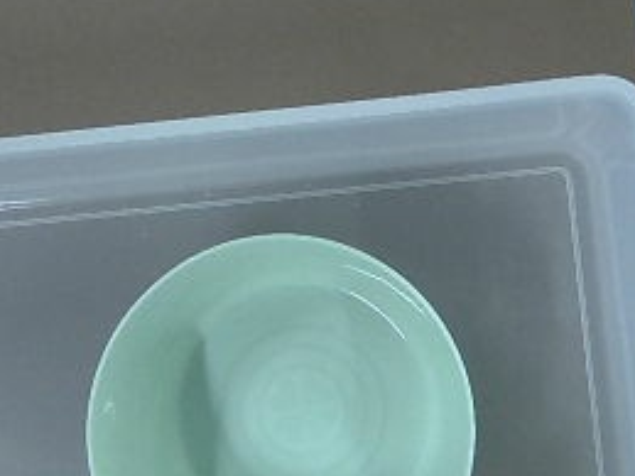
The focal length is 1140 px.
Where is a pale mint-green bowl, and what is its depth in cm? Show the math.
Location: (278, 430)
Endpoints: (87, 434), (474, 434)
Apparent size = 474 - 87 = 387 px
Actual size ≈ 12.0 cm
Distance from the camera = focal length × actual size / apparent size = 1140 × 12.0 / 387 = 35.3 cm
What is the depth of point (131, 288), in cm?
39.7
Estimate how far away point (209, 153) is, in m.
0.334
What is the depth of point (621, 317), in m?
0.387
